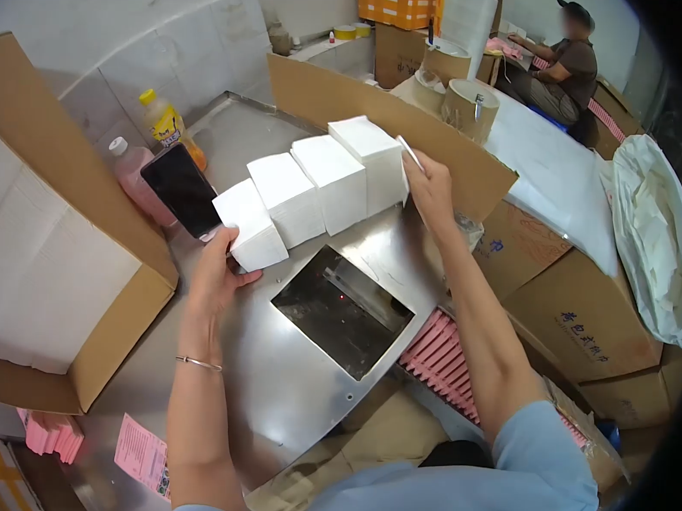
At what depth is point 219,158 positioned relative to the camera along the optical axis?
1.652ft

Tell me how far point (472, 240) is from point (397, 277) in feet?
0.490

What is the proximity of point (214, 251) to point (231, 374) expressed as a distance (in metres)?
0.205

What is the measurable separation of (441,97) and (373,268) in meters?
0.361

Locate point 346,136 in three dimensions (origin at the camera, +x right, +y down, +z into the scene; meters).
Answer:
(0.012, -0.170, 0.354)

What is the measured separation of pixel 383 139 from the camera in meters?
0.351

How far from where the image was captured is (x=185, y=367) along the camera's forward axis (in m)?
0.240

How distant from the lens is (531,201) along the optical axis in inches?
15.18

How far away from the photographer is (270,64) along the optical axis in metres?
0.396

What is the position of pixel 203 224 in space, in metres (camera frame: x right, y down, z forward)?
(-0.254, -0.057, 0.442)

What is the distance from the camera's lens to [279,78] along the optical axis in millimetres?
421

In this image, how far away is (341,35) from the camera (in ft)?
2.603

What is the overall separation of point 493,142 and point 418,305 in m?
0.347

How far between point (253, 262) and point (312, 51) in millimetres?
859

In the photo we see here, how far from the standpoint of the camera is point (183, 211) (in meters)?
0.434

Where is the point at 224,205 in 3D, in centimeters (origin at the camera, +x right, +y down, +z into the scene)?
(-16.4, -7.2, 34.7)

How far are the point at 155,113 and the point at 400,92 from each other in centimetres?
49.7

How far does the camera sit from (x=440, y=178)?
0.324m
